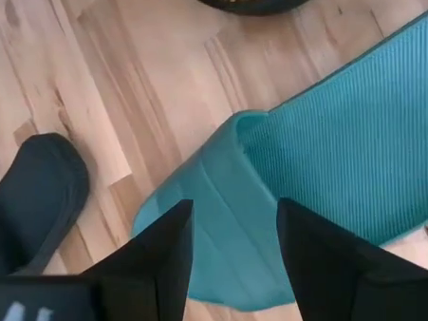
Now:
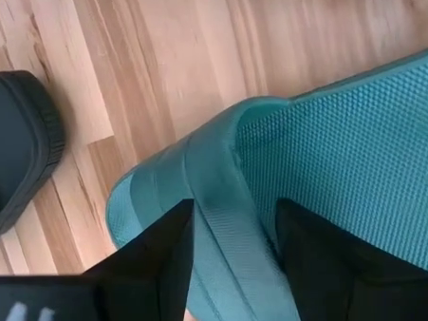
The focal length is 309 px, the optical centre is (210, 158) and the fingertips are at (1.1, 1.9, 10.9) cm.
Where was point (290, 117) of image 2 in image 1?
[269, 125]
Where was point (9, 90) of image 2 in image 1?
[44, 148]
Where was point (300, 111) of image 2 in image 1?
[278, 118]
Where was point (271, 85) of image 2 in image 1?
[252, 109]
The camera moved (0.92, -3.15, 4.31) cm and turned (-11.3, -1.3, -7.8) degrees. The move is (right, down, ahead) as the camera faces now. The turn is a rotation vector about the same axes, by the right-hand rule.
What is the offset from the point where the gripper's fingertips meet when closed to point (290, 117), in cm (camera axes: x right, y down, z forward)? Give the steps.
Match in image 1: (269, 125)
Lens distortion: small
Without the rotation = (269, 125) rotated by (11.3, 1.3, 7.8) degrees = (287, 70)
Shift in y = 70 - 117 = -47 px
Pixels from centre = 70 - 158 = -88 px
Depth = (focal length * move down - pixels from centre * move ahead) / shift = (309 * (-3.15) - (-88) * 4.31) / (-47) = (-973.35 - (-379.28)) / (-47) = -594.07 / (-47) = 12.6 cm
Right of the camera = (x - centre x) * depth / focal length = (290 - 210) * 12.6 / 309 = 3.3 cm
Down from the camera = (y - centre y) * depth / focal length = (117 - 158) * 12.6 / 309 = -1.7 cm
From the fingertips = (right, down, depth) - fingertips = (3.3, -1.7, 12.6) - (1.1, 1.9, 10.9) = (2.2, -3.6, 1.7) cm
Between the fingers? no
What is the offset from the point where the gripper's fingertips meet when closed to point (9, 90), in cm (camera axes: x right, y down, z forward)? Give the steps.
Match in image 1: (44, 148)
Lens distortion: small
Without the rotation = (44, 148) rotated by (11.3, 1.3, 7.8) degrees = (55, 64)
Shift in x = 55 - 9 = 46 px
Pixels from centre = 55 - 210 = -155 px
Depth = (focal length * move right - pixels from centre * move ahead) / shift = (309 * 0.92 - (-155) * 4.31) / 46 = (284.28 - (-668.05)) / 46 = 952.33 / 46 = 20.7 cm
Right of the camera = (x - centre x) * depth / focal length = (9 - 210) * 20.7 / 309 = -13.5 cm
Down from the camera = (y - centre y) * depth / focal length = (90 - 158) * 20.7 / 309 = -4.6 cm
From the fingertips = (right, down, depth) - fingertips = (-13.5, -4.6, 20.7) - (1.1, 1.9, 10.9) = (-14.6, -6.5, 9.8) cm
Between the fingers? no
